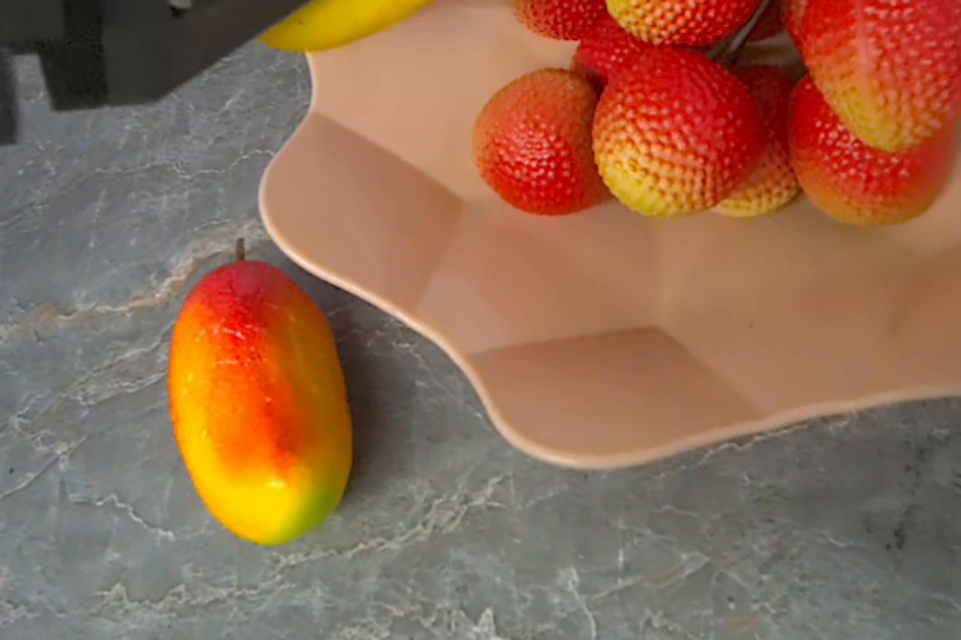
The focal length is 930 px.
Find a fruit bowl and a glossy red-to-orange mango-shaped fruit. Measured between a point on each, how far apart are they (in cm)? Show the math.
Fruit bowl: at (635, 337), depth ≈ 22.9 cm
Glossy red-to-orange mango-shaped fruit: at (257, 383), depth ≈ 25.0 cm
Gap in the image plane ≈ 10.1 cm
Depth gap = 25.0 − 22.9 = 2.1 cm
Distance = √(gap in the image plane² + depth gap²) = √(10.1² + 2.1²) = 10.3 cm
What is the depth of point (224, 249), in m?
0.33
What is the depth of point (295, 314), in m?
0.27
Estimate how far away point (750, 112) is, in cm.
21.2
